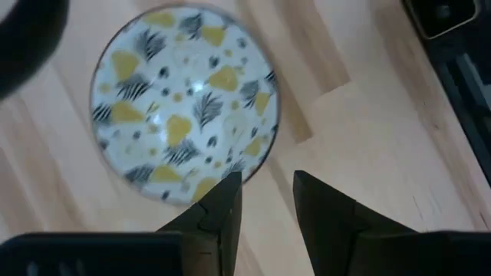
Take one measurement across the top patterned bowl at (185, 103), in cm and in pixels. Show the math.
Actual size ≈ 12.1 cm
Edge pixels: (96, 138), (270, 65)
Size in pixels = √((270 − 96)² + (138 − 65)²) = 189 px
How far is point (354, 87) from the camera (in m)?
0.192
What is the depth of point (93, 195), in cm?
23.2
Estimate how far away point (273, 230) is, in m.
0.211
